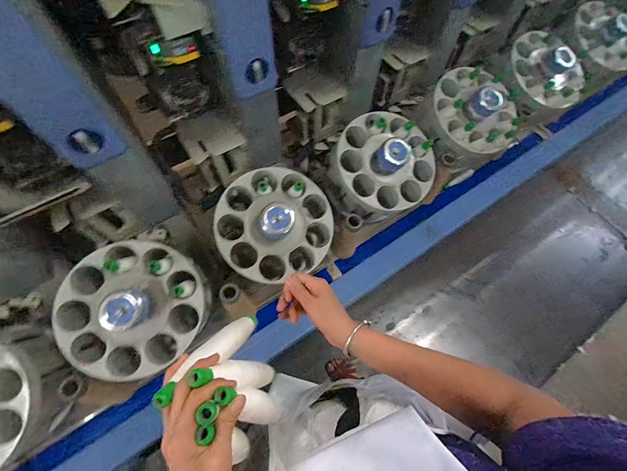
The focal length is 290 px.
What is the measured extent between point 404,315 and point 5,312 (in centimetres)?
126.7

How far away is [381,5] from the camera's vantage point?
0.58 meters

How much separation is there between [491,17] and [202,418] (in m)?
1.17

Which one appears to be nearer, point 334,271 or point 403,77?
point 403,77

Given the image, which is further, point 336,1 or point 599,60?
point 599,60

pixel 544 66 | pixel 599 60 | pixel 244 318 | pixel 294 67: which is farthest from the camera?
pixel 599 60

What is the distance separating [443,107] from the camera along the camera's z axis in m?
0.71

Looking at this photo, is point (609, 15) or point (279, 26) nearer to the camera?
point (279, 26)

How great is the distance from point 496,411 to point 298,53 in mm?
732

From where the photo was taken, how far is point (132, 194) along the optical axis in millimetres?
714

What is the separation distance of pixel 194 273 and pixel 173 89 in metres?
0.37

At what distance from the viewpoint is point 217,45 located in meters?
0.51

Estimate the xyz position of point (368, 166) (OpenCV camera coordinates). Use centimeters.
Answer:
(12.5, -15.6, 66.8)

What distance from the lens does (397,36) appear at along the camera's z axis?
823mm

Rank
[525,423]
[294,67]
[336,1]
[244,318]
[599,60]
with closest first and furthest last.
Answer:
[525,423], [244,318], [336,1], [294,67], [599,60]

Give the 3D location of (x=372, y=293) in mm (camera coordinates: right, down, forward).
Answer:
(261, 255, 1294)

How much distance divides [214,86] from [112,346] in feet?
1.72

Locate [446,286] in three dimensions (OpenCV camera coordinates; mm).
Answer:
(588, 224, 1292)

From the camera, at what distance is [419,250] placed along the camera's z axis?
1.20 metres

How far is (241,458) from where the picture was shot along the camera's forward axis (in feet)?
1.30

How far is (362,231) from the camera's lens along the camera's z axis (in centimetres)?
117.8

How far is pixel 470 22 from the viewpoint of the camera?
3.013 feet

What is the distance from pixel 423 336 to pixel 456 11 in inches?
43.47
